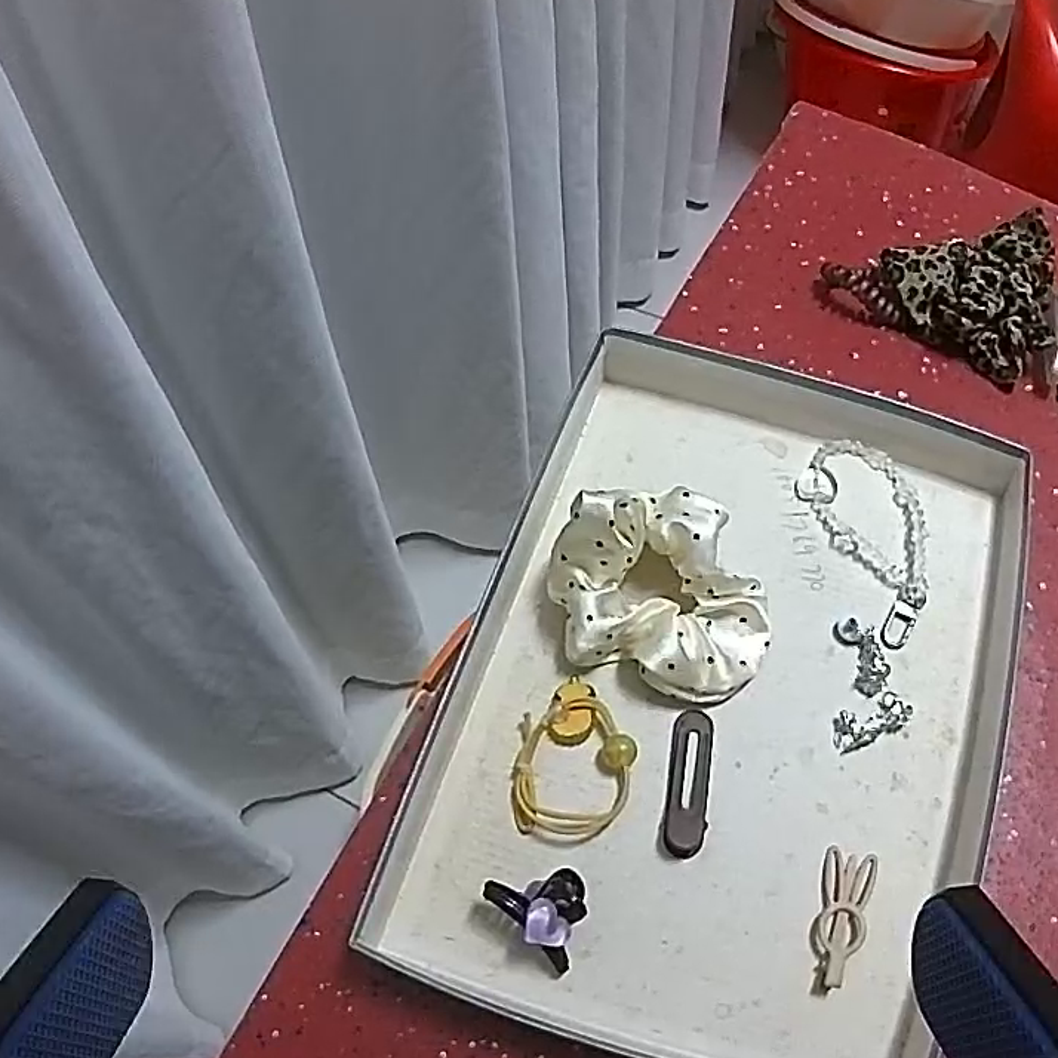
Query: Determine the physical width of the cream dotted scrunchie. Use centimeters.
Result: About 8.8 cm, judging by the image.
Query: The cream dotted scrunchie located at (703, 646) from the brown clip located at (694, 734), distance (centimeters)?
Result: About 3.5 cm, straight-line.
